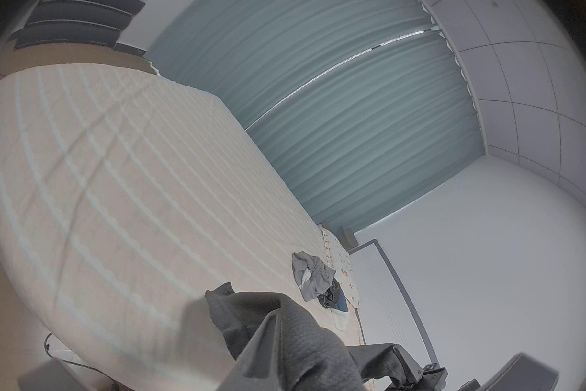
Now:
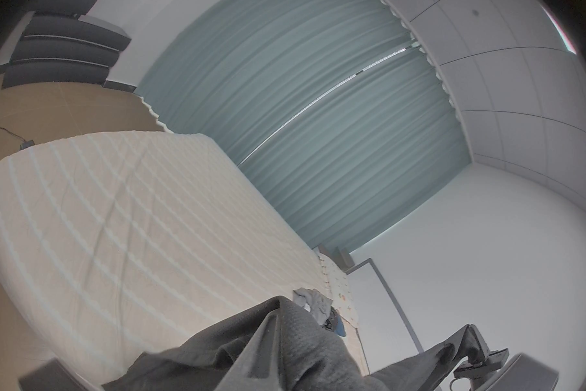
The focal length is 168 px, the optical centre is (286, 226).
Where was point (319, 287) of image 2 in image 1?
[321, 257]
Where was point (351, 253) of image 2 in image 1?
[355, 234]
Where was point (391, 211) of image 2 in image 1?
[400, 193]
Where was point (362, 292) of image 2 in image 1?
[365, 272]
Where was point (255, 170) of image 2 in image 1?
[263, 136]
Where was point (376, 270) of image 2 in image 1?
[381, 251]
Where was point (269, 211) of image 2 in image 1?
[273, 175]
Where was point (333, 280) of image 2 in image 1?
[336, 255]
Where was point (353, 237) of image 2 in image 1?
[358, 216]
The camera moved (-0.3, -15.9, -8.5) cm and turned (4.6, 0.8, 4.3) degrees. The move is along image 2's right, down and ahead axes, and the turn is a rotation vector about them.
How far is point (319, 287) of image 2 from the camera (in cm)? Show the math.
Match in image 1: (321, 257)
Lens distortion: small
Without the rotation = (321, 257) rotated by (-4.6, -0.8, -4.3) degrees = (322, 268)
Disparity in y = 268 - 287 = -19 px
Pixels from centre = 268 - 226 = 42 px
Depth = (focal length · move down - pixels from centre · move ahead) / disparity = (168 · (-15.9) - 42 · (-8.5)) / (-19) = (-2671.2 - (-357)) / (-19) = -2314.2 / (-19) = 121.8 cm
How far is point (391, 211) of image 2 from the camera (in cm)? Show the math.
Match in image 1: (400, 193)
Lens distortion: too large to triangulate
Estimated depth ≈ 186.1 cm
